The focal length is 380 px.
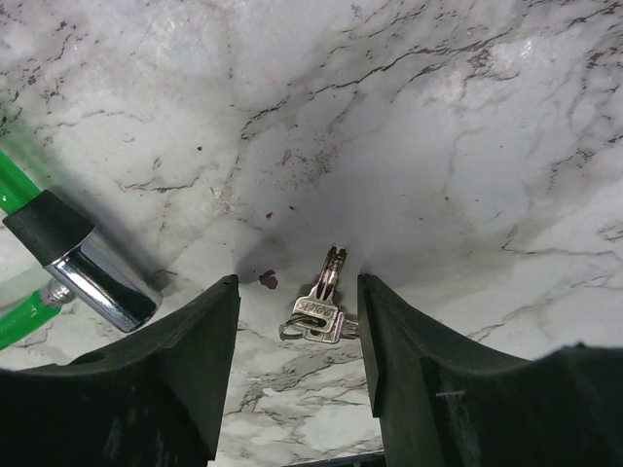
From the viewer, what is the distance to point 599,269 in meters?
0.139

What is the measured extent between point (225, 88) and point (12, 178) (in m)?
0.076

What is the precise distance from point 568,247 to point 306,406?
14.5cm

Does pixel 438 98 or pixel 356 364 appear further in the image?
pixel 356 364

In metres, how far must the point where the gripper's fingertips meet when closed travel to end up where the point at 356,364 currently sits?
0.057

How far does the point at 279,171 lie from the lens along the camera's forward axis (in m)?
0.127

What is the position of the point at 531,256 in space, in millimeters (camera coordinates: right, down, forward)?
(79, 7, 138)

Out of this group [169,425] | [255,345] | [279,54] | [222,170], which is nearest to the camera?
[169,425]

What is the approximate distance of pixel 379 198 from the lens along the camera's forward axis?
0.130 m

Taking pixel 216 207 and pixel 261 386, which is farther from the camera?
pixel 261 386

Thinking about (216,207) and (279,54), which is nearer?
(279,54)

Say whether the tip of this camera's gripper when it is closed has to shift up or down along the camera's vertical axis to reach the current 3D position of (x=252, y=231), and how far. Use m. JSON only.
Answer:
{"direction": "up", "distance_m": 0.021}

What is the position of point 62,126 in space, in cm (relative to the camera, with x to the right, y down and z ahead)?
(-8.3, -3.6, 12.4)

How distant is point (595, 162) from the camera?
0.384ft

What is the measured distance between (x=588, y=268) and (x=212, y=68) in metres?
0.147

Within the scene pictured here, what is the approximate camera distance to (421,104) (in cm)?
11.2

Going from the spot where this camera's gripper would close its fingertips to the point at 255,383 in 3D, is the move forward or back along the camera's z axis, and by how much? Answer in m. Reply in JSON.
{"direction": "forward", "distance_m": 0.045}

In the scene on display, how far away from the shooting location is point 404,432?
8.5 centimetres

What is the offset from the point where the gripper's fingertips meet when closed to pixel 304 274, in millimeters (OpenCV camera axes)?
(2, -4, 2)

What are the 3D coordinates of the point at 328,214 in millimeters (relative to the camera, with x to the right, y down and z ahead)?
(5, -8, 135)

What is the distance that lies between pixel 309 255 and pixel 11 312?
11.9cm

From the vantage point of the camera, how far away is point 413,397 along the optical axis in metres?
0.076

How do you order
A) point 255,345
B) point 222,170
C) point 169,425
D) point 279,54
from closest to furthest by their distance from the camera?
point 169,425 < point 279,54 < point 222,170 < point 255,345

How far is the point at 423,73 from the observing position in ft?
0.351

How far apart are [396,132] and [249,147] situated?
0.153 ft

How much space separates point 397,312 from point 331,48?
0.246ft

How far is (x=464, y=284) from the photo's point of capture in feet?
0.485
